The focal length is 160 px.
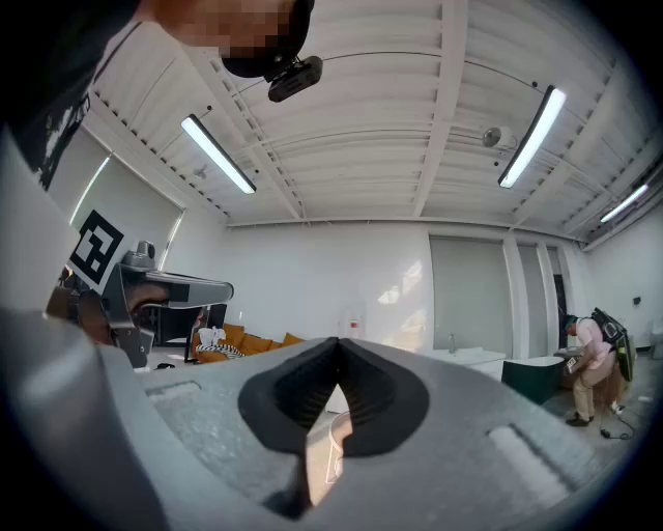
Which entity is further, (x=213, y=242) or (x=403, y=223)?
(x=213, y=242)

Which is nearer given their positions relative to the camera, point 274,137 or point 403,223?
point 274,137

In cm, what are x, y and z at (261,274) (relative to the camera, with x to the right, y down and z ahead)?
(-132.9, 24.8, 263.5)

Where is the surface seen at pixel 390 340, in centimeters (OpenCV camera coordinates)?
(72.5, 107.4, 189.5)

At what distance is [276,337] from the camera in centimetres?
220.0

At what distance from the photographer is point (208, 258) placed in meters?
2.76

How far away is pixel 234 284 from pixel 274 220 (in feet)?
4.80

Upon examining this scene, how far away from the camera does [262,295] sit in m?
2.49

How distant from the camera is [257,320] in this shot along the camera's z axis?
235.4 cm

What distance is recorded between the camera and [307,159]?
1707 millimetres

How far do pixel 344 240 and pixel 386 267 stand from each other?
0.80 m

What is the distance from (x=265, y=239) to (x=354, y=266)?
1.82 meters

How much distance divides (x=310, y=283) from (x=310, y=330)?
70.2cm

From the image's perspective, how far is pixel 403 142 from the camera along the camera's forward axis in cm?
134.5

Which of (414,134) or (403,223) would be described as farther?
(403,223)

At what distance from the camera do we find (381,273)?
7.326 feet

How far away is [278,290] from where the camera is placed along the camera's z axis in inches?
96.93
